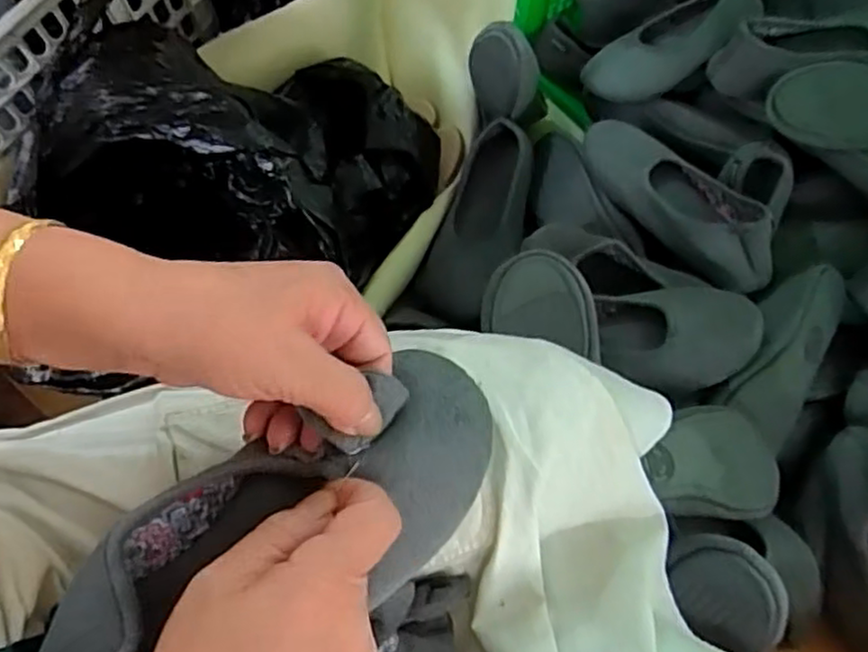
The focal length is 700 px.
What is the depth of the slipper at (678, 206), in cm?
73.8
